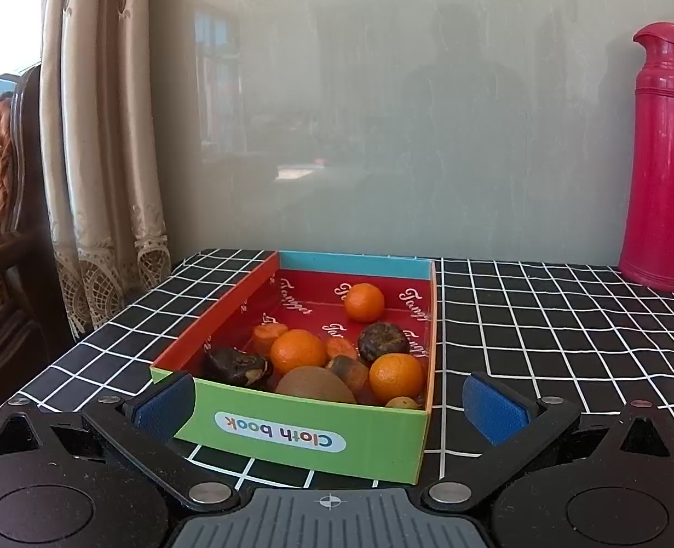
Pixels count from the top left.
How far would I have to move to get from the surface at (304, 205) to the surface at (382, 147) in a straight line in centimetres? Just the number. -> 15.0
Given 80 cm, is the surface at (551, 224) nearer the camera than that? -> yes
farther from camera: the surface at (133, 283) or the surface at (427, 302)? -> surface at (133, 283)
